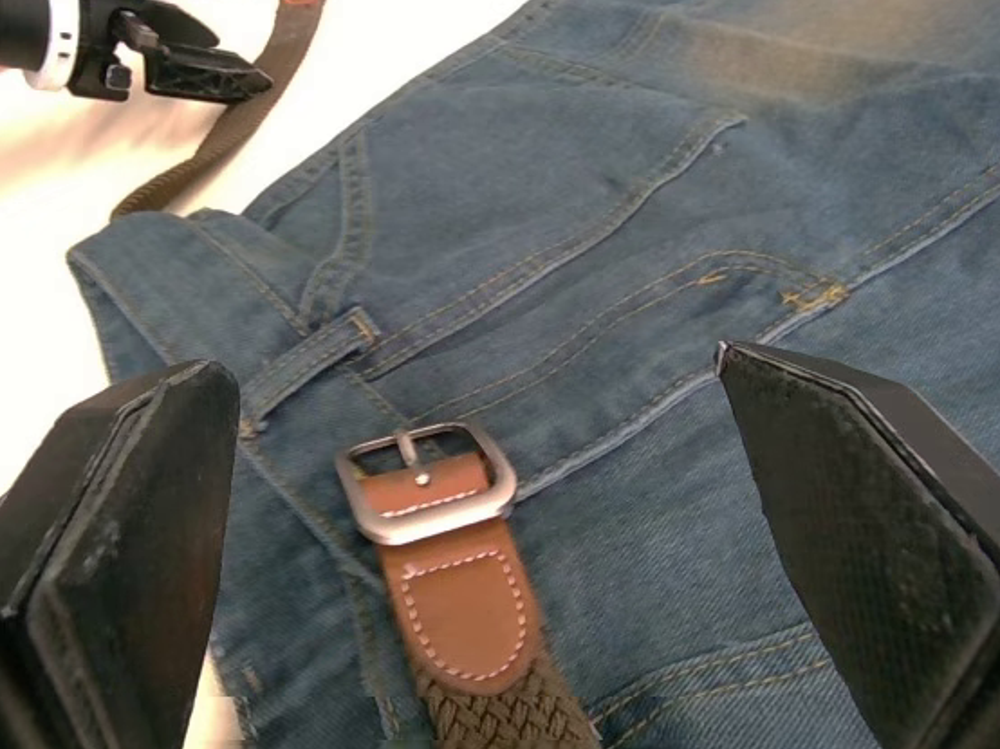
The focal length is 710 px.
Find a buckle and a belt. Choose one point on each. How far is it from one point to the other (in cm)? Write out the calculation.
Buckle: pixel (491, 502), depth ≈ 18.9 cm
Belt: pixel (491, 686), depth ≈ 15.7 cm
Offset across the image ≈ 3.3 cm
Depth offset = 18.9 − 15.7 = 3.2 cm
Total distance = √(offset across the image² + depth offset²) = √(3.3² + 3.2²) = 4.6 cm
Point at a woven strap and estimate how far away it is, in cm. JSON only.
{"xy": [298, 9], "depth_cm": 47.9}
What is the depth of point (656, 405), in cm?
20.9
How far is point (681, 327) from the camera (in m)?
0.226
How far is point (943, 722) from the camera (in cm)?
6.1
